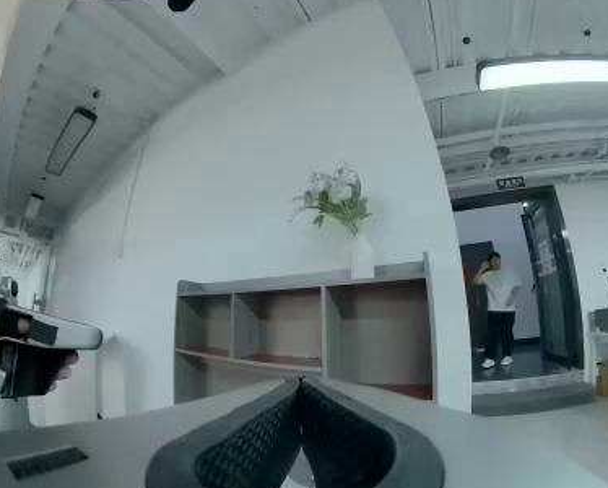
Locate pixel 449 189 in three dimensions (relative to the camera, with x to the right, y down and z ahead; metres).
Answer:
(1.854, -0.718, 2.854)

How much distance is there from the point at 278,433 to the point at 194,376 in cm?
100.7

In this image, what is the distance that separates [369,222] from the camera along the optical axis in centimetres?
74.1

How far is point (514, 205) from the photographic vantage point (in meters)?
3.122

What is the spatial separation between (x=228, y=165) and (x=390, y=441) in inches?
49.50

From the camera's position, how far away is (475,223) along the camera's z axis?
11.026 ft

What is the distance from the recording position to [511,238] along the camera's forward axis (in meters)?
3.068

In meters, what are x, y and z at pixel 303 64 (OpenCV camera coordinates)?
(-0.006, -0.933, 1.130)

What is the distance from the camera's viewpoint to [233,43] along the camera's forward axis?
135.2 centimetres

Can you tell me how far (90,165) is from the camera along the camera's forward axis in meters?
2.442

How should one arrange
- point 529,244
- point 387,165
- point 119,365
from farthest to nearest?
point 529,244, point 119,365, point 387,165

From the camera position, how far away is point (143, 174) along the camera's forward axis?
1707mm

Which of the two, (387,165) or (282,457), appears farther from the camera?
(387,165)

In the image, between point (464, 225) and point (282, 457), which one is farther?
point (464, 225)

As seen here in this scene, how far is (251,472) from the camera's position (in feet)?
0.214

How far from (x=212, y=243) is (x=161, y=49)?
1.549 meters

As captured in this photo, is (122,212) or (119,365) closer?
(119,365)

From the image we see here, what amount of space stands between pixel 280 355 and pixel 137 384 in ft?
3.423

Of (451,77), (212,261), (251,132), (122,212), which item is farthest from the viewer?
(122,212)

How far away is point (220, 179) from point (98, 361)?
1.706 meters

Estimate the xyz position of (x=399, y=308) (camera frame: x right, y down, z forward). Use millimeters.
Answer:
(260, 174, 631)

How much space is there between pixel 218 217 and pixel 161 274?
0.489m

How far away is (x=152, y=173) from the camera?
162.7cm
